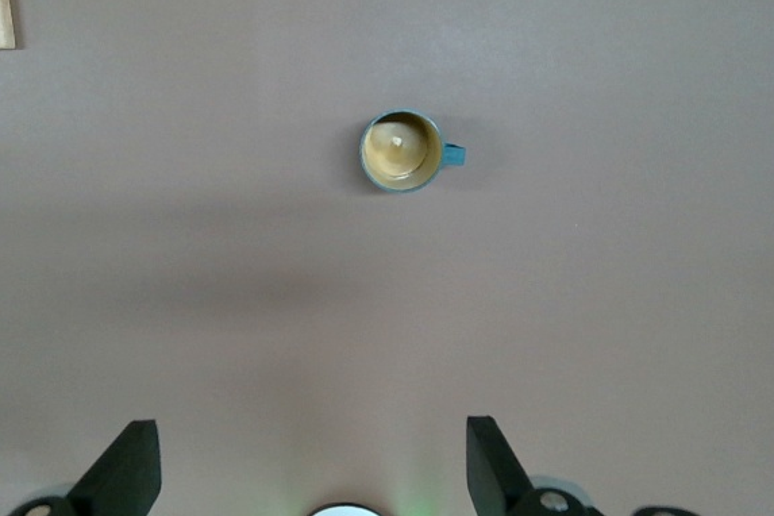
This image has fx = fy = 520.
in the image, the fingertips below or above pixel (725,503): above
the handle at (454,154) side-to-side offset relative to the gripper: right by 124 mm
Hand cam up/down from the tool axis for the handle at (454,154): up
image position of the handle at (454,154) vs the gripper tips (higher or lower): higher
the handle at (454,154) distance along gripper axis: 385 mm
